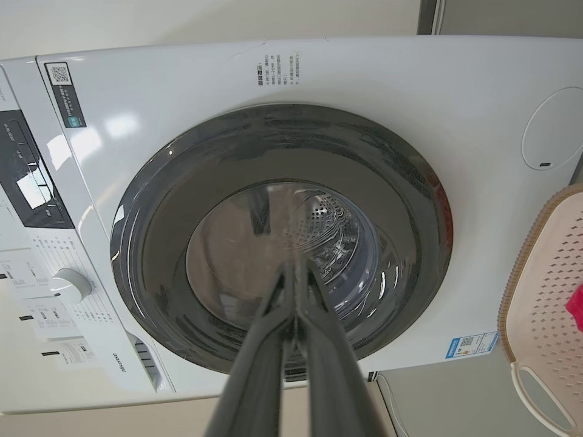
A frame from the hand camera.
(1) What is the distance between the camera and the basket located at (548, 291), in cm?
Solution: 42.5 centimeters
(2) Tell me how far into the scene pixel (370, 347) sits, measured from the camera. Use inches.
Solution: 21.1 inches
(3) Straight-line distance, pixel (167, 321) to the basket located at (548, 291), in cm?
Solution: 57.4 centimeters
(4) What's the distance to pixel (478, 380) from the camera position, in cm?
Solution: 75.5 centimeters
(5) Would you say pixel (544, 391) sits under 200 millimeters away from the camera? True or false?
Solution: false
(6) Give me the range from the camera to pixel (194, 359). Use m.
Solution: 0.509 meters
